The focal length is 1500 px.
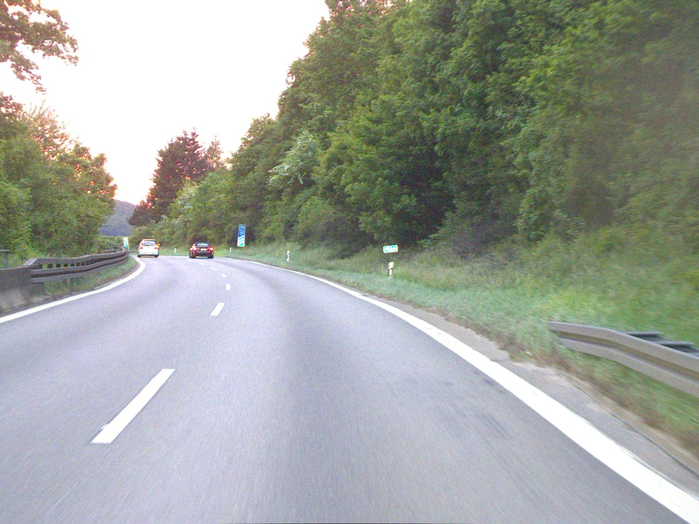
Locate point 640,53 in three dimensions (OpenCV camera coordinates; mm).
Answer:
(6601, -4687, 33955)

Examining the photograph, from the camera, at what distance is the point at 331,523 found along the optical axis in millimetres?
8371

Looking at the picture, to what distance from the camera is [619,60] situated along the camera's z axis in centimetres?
3614

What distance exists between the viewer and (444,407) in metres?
14.2

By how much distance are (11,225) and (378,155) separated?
1872 cm

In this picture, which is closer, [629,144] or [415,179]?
[629,144]

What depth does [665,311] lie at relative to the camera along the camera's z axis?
2110 cm

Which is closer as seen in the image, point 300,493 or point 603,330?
point 300,493

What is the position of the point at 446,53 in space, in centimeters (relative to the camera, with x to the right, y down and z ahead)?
(406, -868, 6278)

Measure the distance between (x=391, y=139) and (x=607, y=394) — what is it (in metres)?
55.5

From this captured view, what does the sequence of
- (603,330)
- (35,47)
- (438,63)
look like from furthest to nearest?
(438,63)
(35,47)
(603,330)

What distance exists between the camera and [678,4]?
2858 centimetres

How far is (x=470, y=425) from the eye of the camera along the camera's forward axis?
12836mm

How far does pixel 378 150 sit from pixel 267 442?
5673 centimetres

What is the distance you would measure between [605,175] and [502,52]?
1292 centimetres

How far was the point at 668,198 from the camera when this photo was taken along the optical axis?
32768 mm

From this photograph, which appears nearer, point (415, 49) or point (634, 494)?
point (634, 494)

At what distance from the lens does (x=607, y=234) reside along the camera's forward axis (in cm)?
3976

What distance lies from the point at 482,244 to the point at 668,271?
27598 millimetres

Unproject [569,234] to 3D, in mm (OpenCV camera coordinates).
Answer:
(6376, -798, 43532)

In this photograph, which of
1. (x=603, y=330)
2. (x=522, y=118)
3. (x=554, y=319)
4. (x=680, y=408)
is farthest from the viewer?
(x=522, y=118)

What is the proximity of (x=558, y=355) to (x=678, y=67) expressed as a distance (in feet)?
55.4

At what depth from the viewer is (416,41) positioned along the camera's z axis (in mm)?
67458
